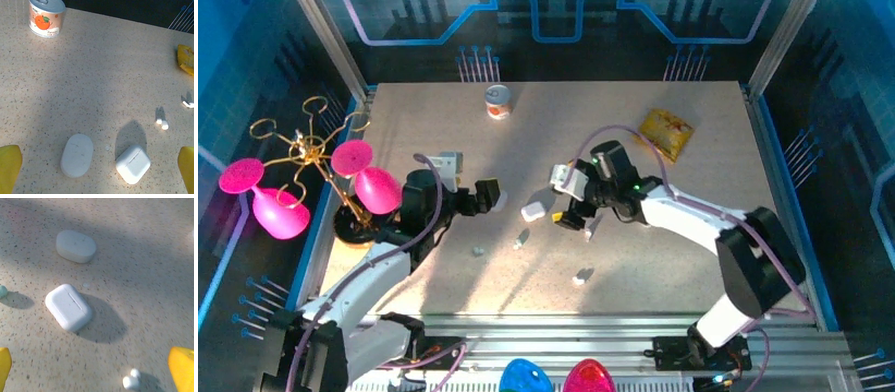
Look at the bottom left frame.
Determine the lateral and vertical displacement of the end effector required to align it with the oval case near (76, 245) in the gripper's own frame.
17 mm left, then 37 mm up

gap between jaw tips and the square case near (68, 306)?
105 mm

if the hand moves 70 mm straight ahead, does it still fall short of the oval case near (76, 245)
yes

